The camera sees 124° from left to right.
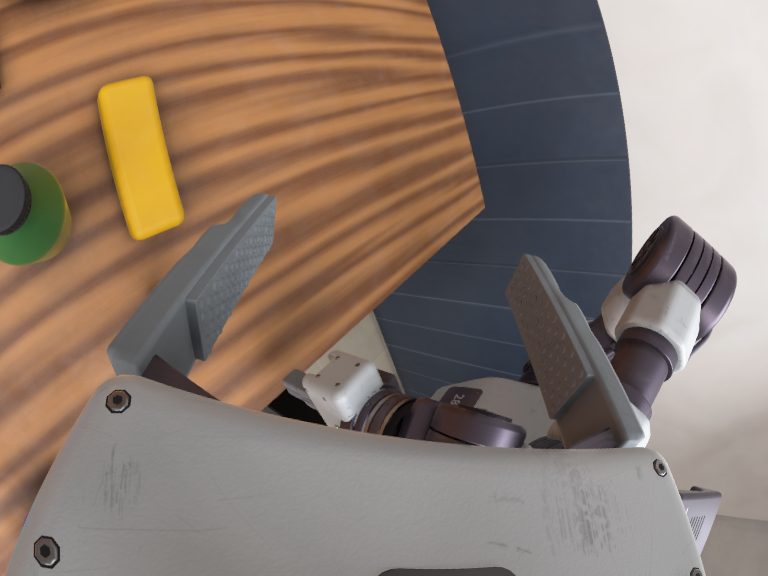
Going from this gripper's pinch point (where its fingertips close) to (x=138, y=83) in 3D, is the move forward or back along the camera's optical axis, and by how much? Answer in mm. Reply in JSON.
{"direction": "forward", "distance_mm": 79}

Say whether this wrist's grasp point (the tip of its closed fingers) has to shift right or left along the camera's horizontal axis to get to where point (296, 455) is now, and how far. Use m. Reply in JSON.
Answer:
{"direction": "left", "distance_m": 0.018}

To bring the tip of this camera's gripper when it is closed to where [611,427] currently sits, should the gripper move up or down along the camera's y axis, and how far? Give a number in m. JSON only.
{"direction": "down", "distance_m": 0.054}

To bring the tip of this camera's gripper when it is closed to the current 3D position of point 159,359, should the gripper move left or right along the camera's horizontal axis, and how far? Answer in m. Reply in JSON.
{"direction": "left", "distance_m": 0.054}

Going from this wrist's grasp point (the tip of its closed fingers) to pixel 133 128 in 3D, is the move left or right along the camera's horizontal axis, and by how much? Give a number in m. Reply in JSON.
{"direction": "left", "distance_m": 0.222}

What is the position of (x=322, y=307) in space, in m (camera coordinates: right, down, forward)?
(-0.079, 0.025, 0.451)

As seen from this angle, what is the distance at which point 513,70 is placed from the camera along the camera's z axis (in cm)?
80.5

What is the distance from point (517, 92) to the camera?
0.837 metres

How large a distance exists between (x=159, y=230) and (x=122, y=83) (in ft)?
0.464

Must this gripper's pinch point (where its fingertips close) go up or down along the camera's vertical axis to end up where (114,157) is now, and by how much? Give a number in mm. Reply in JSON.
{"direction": "up", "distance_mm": 93}

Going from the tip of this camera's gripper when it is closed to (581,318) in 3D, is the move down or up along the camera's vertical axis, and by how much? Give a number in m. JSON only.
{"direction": "down", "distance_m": 0.028}

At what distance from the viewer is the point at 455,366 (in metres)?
1.678

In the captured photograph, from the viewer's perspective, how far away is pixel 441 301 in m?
1.495

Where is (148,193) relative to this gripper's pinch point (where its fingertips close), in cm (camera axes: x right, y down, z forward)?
(-21.0, -6.5, 10.8)

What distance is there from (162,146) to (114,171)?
4.9 cm

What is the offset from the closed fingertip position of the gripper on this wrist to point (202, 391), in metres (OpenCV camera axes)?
(-0.042, 0.037, -0.084)

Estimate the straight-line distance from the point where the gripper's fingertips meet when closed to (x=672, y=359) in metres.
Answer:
0.240

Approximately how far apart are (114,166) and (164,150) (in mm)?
49

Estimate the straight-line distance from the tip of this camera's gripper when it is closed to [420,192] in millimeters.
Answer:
463

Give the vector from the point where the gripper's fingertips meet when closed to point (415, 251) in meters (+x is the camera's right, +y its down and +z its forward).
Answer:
(0.046, -0.043, 0.440)
